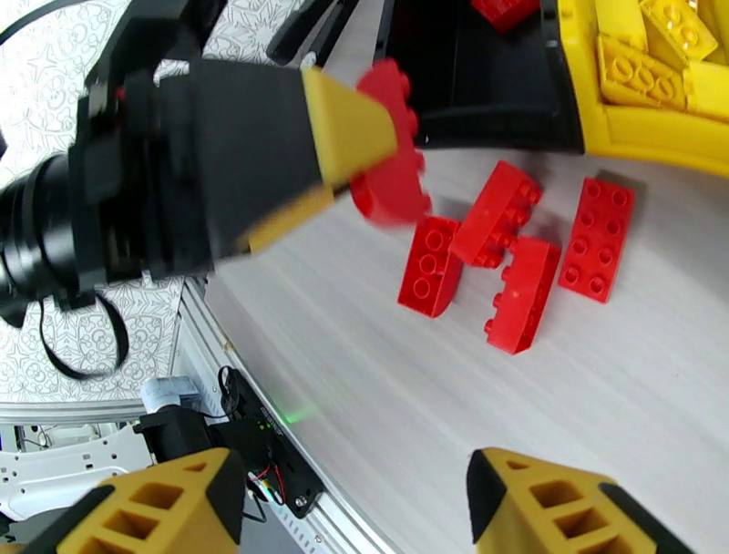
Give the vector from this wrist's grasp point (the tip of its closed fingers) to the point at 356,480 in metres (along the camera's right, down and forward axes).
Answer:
(-0.007, 0.131, 0.225)

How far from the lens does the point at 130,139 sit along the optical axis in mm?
92

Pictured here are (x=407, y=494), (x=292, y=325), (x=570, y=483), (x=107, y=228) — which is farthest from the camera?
(x=292, y=325)

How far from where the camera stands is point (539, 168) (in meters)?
0.216

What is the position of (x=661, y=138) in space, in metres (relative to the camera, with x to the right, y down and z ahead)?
(0.144, -0.069, 0.128)

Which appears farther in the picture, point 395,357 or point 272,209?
point 395,357

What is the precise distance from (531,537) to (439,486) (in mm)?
234

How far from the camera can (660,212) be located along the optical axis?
161 millimetres

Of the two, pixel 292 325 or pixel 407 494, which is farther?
pixel 292 325

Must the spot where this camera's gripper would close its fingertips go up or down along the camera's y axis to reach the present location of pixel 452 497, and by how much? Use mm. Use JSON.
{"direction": "down", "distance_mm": 112}

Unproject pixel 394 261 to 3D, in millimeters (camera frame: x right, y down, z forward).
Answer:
(24, -16, 296)

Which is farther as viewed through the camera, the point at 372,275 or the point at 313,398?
the point at 313,398

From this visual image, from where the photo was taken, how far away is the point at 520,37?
0.214 metres

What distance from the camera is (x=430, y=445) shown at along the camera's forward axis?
26.5 centimetres

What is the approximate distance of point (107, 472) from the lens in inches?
9.80

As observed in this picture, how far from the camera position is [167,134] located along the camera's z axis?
0.315 ft

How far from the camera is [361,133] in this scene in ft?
0.373

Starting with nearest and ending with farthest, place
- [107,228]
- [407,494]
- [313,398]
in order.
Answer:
[107,228] < [407,494] < [313,398]

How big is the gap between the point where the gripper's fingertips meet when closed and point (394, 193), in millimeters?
89

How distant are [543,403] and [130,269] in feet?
0.743

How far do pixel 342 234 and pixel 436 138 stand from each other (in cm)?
13.4

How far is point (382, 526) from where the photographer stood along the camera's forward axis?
0.958 feet

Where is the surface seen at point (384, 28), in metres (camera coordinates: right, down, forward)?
(0.014, -0.161, 0.203)

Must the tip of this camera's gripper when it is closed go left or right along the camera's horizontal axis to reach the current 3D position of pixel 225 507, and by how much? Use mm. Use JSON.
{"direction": "left", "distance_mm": 35}

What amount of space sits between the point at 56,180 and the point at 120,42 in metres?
0.065

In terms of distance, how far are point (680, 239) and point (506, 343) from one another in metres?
0.122

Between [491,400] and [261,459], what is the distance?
26.6cm
